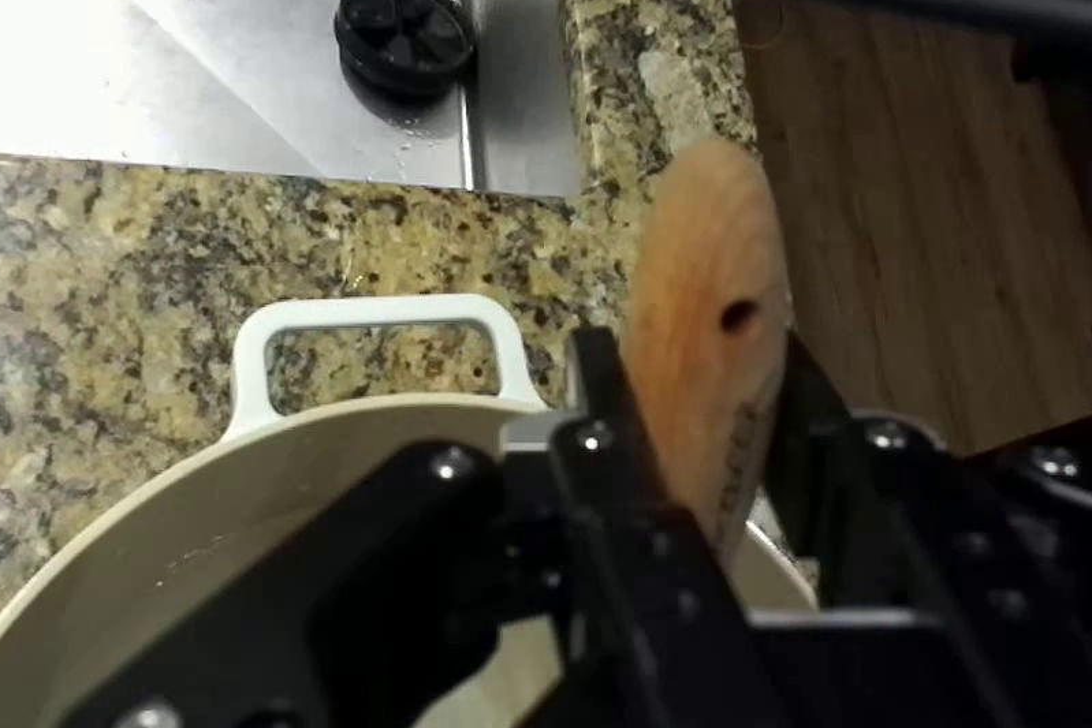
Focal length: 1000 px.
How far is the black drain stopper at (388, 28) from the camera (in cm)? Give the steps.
Physical span ≈ 8.5 cm
Opposite edges: (339, 4), (467, 68)
Span in pixels = √((467 − 339)² + (68 − 4)²) = 143 px
Depth = focal length × physical span / span in pixels = 1000 × 8.5 / 143 = 59.4 cm
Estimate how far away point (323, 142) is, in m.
0.589
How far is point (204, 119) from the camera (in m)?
0.572
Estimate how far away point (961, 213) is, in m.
1.736
